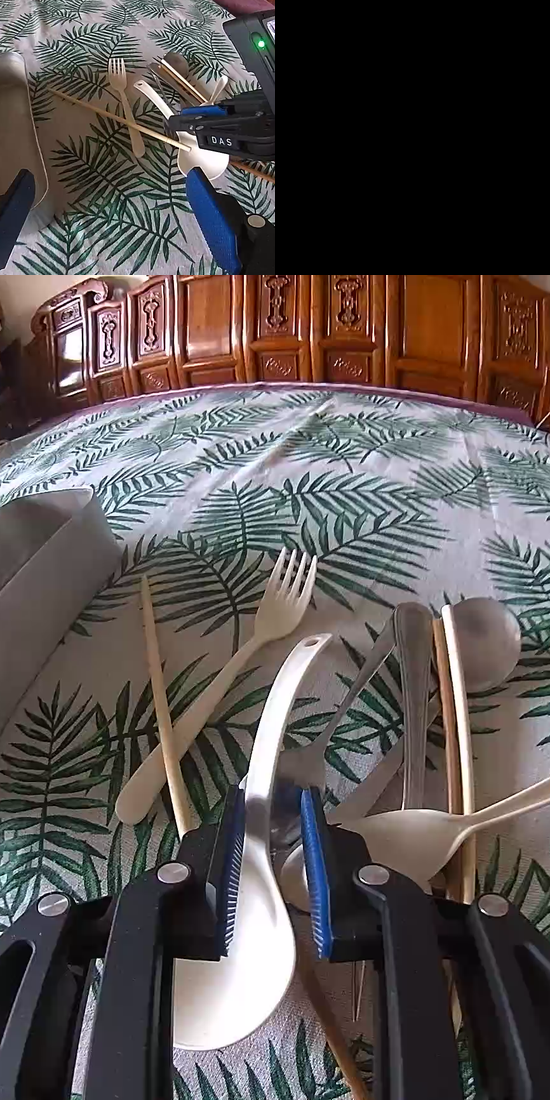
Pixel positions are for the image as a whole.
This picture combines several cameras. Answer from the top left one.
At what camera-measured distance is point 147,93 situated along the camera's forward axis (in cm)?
31.6

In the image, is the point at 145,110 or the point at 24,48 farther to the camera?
the point at 24,48

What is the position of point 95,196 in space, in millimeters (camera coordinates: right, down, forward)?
(-40, 58, 238)

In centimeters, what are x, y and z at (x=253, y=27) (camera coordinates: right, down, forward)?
(8.1, -7.1, 14.3)

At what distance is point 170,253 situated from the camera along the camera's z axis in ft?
0.703

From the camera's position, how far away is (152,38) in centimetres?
43.0

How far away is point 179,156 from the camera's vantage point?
0.275m

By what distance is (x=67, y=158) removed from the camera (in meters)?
0.258

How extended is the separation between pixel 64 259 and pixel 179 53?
36.4 cm

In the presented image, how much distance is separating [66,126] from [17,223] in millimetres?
199

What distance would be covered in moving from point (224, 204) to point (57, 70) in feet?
1.033

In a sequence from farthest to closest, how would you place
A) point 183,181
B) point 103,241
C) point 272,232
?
point 183,181, point 103,241, point 272,232

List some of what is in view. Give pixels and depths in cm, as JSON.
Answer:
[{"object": "green light", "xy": [259, 43], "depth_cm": 14.6}]

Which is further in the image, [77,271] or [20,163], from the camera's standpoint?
[20,163]

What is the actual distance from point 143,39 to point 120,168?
0.266 m

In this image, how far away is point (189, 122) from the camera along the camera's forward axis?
0.249 metres

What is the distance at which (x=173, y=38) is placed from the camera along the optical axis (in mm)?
442

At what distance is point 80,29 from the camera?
1.373 feet
